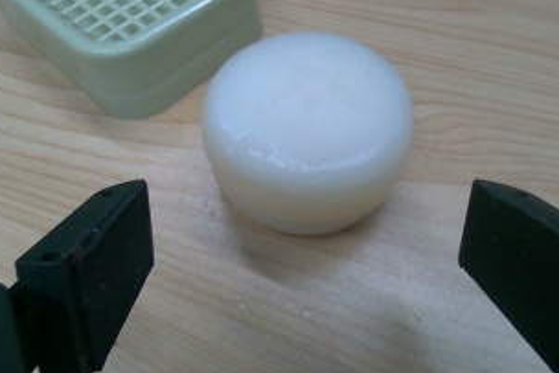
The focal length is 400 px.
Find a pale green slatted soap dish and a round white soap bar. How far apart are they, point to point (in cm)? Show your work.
Pale green slatted soap dish: pixel (129, 22), depth ~ 17.3 cm
Round white soap bar: pixel (308, 131), depth ~ 11.1 cm
Offset in the image plane ~ 9.1 cm
Depth offset = 17.3 - 11.1 = 6.2 cm
Total distance = sqrt(offset in the image plane**2 + depth offset**2) = sqrt(9.1**2 + 6.2**2) = 11.0 cm
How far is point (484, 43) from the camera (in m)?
0.181
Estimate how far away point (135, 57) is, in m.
0.144
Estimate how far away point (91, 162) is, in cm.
15.5
